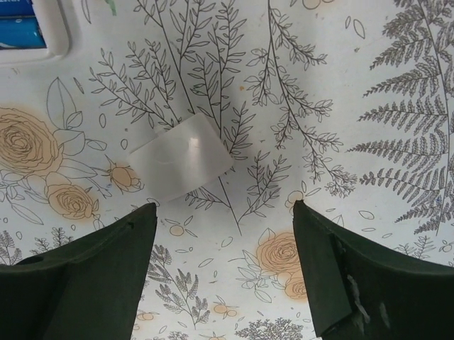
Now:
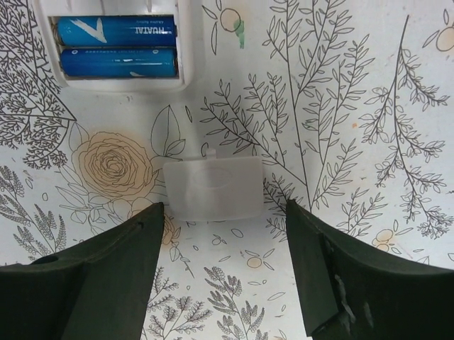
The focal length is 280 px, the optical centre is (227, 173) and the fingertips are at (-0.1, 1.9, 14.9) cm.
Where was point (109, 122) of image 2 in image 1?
[3, 98]
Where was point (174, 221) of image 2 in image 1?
[91, 193]
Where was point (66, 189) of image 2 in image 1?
out of view
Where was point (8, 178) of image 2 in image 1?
out of view
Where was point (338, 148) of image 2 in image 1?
[230, 112]
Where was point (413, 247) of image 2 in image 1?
[325, 207]
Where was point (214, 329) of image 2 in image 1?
[154, 298]
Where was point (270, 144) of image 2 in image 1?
[164, 111]
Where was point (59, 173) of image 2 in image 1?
out of view
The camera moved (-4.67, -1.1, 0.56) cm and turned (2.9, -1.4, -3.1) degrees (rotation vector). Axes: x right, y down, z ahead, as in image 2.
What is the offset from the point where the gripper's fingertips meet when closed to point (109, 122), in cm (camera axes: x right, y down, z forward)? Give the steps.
In image 1: (3, 98)
Lens distortion: small
Corrected for the turn = (3, 98) rotated by (-2.9, 1.4, 3.1) degrees = (21, 103)
Shift in x = 21 - 109 = -88 px
Pixels from centre = 21 - 227 = -206 px
Depth = (focal length * move right - pixels from centre * move ahead) / shift = (280 * (-4.67) - (-206) * 0.56) / (-88) = (-1307.6 - (-115.36)) / (-88) = -1192.24 / (-88) = 13.5 cm
Right of the camera = (x - centre x) * depth / focal length = (109 - 227) * 13.5 / 280 = -5.7 cm
Down from the camera = (y - centre y) * depth / focal length = (122 - 173) * 13.5 / 280 = -2.5 cm
From the fingertips = (right, down, depth) - fingertips = (-5.7, -2.5, 13.5) - (-0.1, 1.9, 14.9) = (-5.6, -4.4, -1.4) cm
Is that point where the fingertips would close? no
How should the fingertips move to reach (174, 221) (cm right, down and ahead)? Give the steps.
In image 1: (91, 193)
Lens distortion: small
Corrected for the turn = (91, 193) rotated by (-2.9, 1.4, 3.1) degrees = (98, 200)
Shift in x = 98 - 174 = -76 px
Pixels from centre = 98 - 227 = -129 px
Depth = (focal length * move right - pixels from centre * move ahead) / shift = (280 * (-4.67) - (-129) * 0.56) / (-76) = (-1307.6 - (-72.24)) / (-76) = -1235.36 / (-76) = 16.3 cm
Right of the camera = (x - centre x) * depth / focal length = (174 - 227) * 16.3 / 280 = -3.1 cm
Down from the camera = (y - centre y) * depth / focal length = (221 - 173) * 16.3 / 280 = 2.8 cm
From the fingertips = (right, down, depth) - fingertips = (-3.1, 2.8, 16.3) - (-0.1, 1.9, 14.9) = (-3.0, 0.9, 1.4) cm
Is that point where the fingertips would close? maybe
